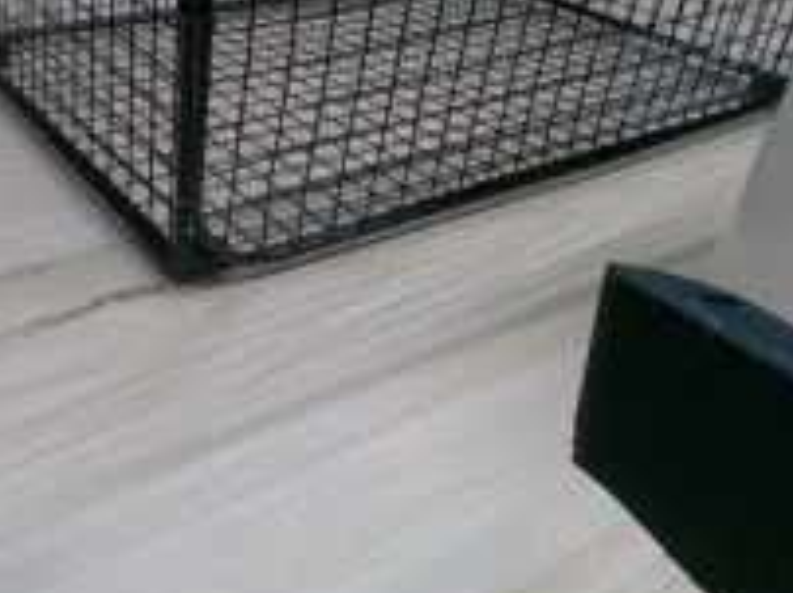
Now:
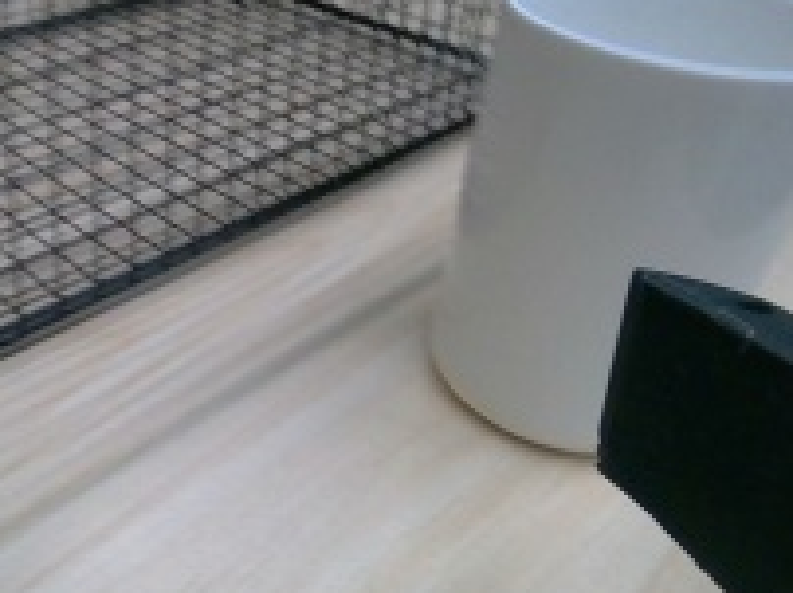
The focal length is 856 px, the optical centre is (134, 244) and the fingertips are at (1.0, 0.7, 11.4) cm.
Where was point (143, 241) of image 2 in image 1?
[407, 186]
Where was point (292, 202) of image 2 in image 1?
[544, 171]
